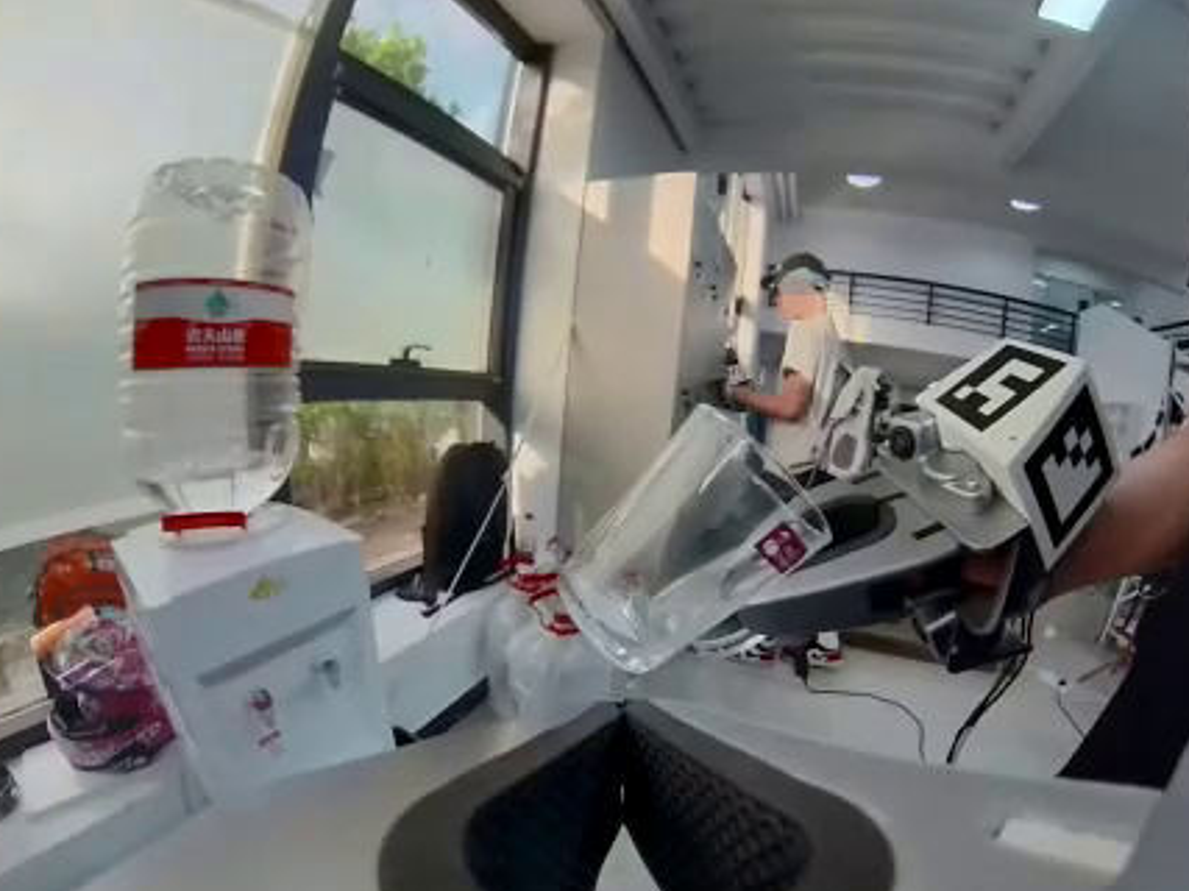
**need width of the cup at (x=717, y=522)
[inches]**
2.7 in

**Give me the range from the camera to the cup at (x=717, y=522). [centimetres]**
15.9 cm

